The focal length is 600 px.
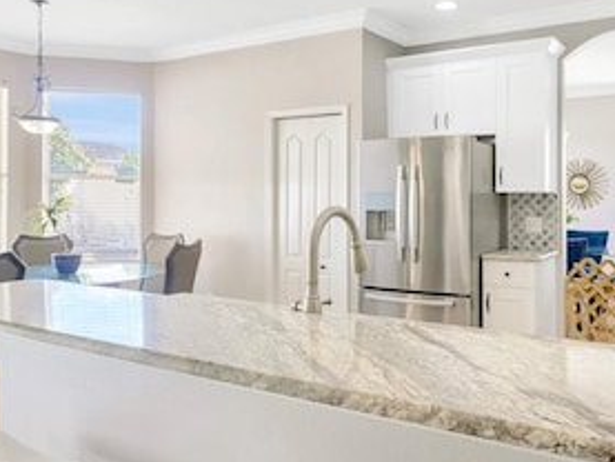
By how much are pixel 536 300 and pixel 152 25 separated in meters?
3.56

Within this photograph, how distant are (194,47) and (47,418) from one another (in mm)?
4182

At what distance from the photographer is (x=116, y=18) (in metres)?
4.64

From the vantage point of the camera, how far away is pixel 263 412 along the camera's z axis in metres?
1.26

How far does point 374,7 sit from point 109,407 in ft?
11.2

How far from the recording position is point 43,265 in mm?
4717

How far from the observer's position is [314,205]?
472 cm

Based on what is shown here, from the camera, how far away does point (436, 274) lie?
3875 millimetres

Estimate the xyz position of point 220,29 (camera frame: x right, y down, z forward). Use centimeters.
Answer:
(-68, -165, 487)

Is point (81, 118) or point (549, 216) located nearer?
point (549, 216)

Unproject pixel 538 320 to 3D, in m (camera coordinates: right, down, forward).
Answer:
(1.55, 0.59, 3.88)

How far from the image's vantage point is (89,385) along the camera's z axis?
5.28ft

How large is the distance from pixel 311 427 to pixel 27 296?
85 cm

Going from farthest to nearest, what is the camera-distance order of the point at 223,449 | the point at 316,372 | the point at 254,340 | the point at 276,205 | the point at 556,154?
the point at 276,205
the point at 556,154
the point at 223,449
the point at 254,340
the point at 316,372

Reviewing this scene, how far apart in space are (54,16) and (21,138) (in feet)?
4.15

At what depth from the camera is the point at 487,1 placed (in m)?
3.93

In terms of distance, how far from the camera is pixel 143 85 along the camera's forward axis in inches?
224

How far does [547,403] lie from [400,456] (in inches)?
16.5

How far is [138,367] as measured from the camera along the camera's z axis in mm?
1480

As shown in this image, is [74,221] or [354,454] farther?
[74,221]

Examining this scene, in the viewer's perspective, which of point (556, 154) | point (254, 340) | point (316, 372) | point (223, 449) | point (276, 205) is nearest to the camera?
point (316, 372)

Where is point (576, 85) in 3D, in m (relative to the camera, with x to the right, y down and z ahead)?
(3.38, -1.83, 7.06)
